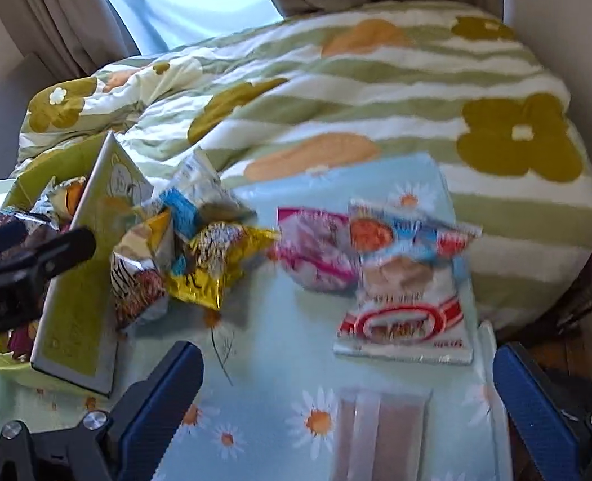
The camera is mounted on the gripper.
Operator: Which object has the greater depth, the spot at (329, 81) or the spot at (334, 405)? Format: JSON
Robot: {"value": "spot at (329, 81)"}
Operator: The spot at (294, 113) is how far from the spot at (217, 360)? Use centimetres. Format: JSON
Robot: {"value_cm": 56.4}
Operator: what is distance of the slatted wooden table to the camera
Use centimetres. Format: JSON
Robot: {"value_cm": null}
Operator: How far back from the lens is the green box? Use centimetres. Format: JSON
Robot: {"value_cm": 27.1}
